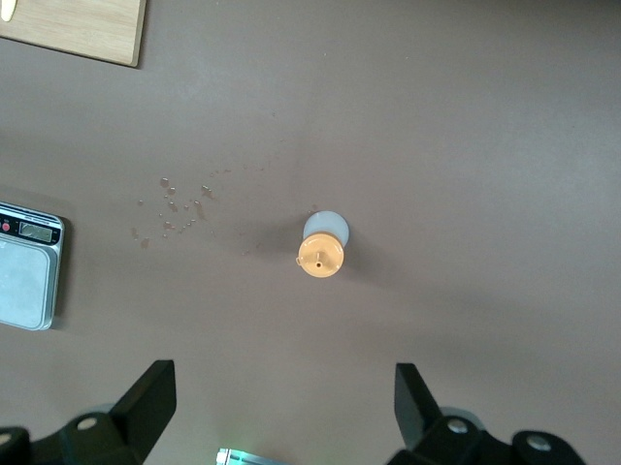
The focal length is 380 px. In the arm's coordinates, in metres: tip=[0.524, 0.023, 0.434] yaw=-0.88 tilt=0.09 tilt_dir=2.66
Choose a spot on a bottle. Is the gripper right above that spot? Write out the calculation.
Bottle: at (323, 246)
Going straight down, the gripper lands at: (320, 250)
Gap right in the picture ~ 0.005 m
Gap up in the picture ~ 0.004 m
Picture right, in the arm's axes = (cos(yaw), sin(yaw)) = (cos(-0.88), sin(-0.88)) = (0.637, -0.771)
Picture up, in the arm's axes = (-sin(yaw), cos(yaw)) = (0.771, 0.637)
Move = gap right * picture right + gap up * picture up = 0.005 * (0.637, -0.771) + 0.004 * (0.771, 0.637) = (0.006, -0.001) m
Target = tip + move = (0.524, 0.023) + (0.006, -0.001) = (0.530, 0.022) m
Length of the move = sqrt(0.006**2 + (-0.001)**2) = 0.006 m
Lined up (within 0.02 m)? 0.006 < 0.02, so yes
